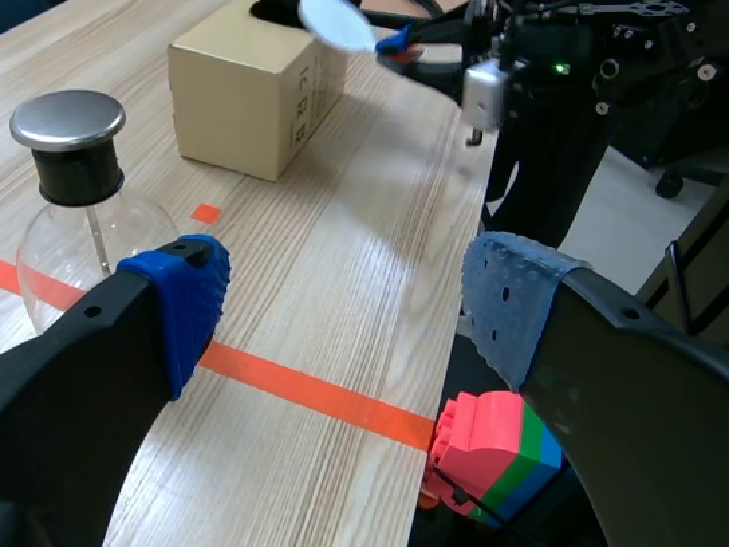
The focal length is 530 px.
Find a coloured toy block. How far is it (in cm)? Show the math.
Position in the image: (489, 453)
Endpoints: (432, 439), (555, 475)
Size in the image = √((555 - 432)² + (475 - 439)²) = 128 px
Physical size ≈ 6.3 cm
Depth = focal length × physical size / size in the image = 530 × 6.3 / 128 = 26.1 cm
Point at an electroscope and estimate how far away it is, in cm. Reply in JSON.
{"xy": [74, 192], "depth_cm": 24.8}
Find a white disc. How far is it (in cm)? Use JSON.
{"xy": [335, 18], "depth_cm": 43.3}
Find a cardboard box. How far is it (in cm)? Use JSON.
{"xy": [253, 83], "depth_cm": 40.2}
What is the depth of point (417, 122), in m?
0.535
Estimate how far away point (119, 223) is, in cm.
27.1
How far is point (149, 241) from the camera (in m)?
0.286
